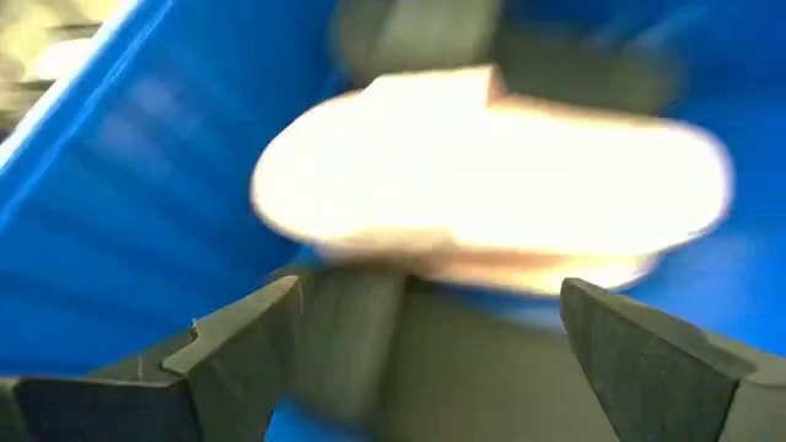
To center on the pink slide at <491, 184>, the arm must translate right.
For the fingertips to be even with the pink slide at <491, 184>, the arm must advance 4 in.
